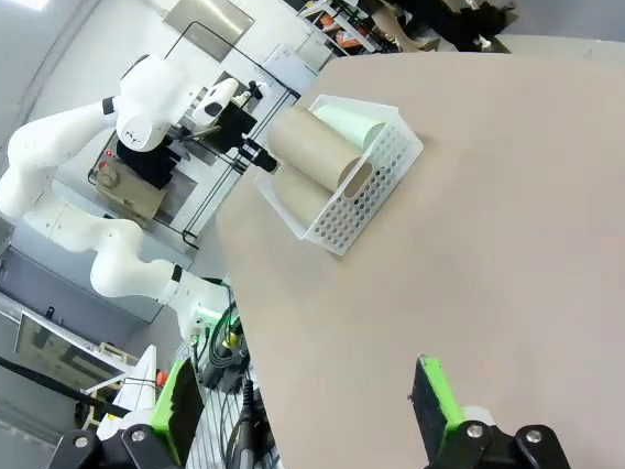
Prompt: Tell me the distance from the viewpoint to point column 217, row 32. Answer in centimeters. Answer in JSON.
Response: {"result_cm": 354.3}

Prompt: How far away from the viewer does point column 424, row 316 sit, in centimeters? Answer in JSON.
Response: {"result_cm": 38.4}

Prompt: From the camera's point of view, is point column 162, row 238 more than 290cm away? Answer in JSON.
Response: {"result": true}

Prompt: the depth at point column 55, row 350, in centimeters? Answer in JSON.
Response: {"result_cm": 98.7}

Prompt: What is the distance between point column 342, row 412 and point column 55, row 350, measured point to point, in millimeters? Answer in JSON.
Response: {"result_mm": 1009}

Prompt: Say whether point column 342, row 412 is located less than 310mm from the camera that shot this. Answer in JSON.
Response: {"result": false}

